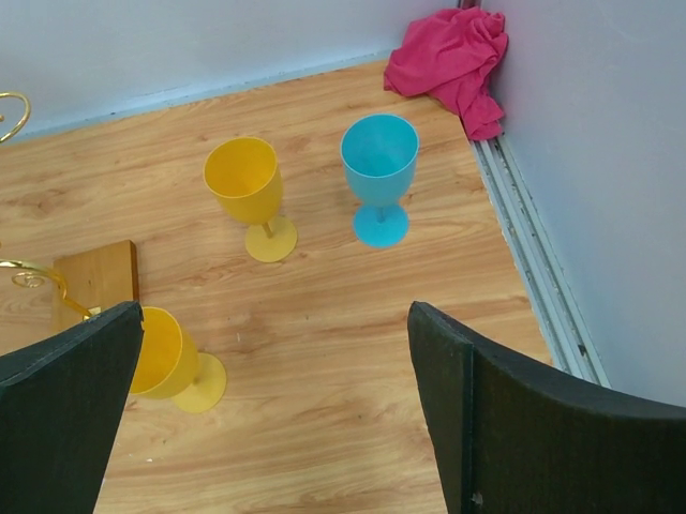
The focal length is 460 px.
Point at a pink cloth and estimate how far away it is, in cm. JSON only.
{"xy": [445, 59], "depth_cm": 66.4}
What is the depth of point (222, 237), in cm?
66.1
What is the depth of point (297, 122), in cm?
73.2
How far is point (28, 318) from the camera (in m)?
0.656
